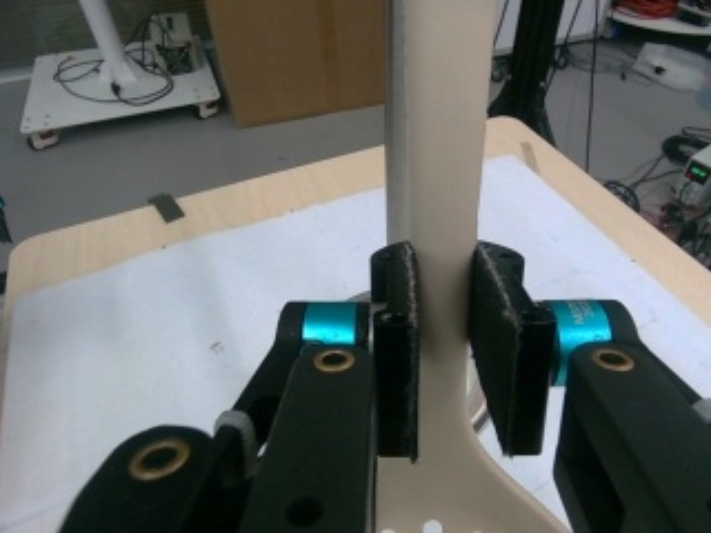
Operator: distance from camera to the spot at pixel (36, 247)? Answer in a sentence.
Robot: The z-distance from the camera to the spot at pixel (36, 247) is 498 mm.
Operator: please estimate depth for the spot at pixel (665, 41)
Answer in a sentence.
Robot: Looking through the camera, the spot at pixel (665, 41) is about 2341 mm away.
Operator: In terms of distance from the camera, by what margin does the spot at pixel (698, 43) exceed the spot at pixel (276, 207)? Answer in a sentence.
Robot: Seen from the camera, the spot at pixel (698, 43) lies further off than the spot at pixel (276, 207) by about 1746 mm.
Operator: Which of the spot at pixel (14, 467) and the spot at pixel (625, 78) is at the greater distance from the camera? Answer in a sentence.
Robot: Depth comparison of the spot at pixel (14, 467) and the spot at pixel (625, 78): the farther is the spot at pixel (625, 78).
